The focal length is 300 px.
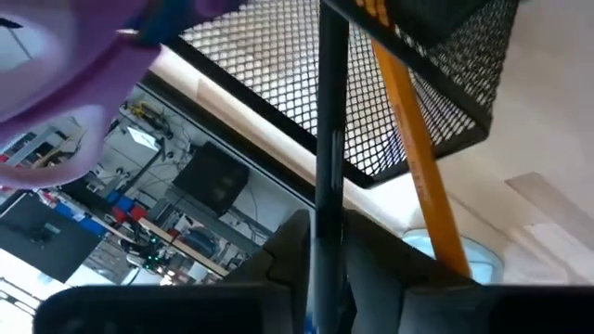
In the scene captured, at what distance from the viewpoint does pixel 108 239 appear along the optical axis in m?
2.624

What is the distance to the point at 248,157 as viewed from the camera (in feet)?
1.139

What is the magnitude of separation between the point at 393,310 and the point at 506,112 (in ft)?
0.538

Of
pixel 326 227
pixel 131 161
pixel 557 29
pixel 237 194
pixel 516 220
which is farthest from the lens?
pixel 131 161

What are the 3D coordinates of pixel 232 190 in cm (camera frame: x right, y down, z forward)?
(-52.6, 16.2, 235.9)

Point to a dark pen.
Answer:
[327,122]

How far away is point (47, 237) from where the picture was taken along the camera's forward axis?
7.678 feet

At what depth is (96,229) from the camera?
8.138ft

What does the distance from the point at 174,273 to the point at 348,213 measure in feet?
9.724

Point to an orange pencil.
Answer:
[415,158]

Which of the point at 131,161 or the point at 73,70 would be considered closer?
the point at 73,70

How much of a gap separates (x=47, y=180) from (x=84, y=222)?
2.934m

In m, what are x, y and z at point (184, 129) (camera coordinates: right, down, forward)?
(-0.914, -0.321, 2.376)

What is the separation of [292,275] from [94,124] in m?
0.088

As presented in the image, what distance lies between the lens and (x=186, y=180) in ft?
7.519

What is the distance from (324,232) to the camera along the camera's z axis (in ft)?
0.334

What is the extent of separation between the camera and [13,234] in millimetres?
2275

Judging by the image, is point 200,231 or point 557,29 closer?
point 557,29

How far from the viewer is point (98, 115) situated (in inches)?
3.97
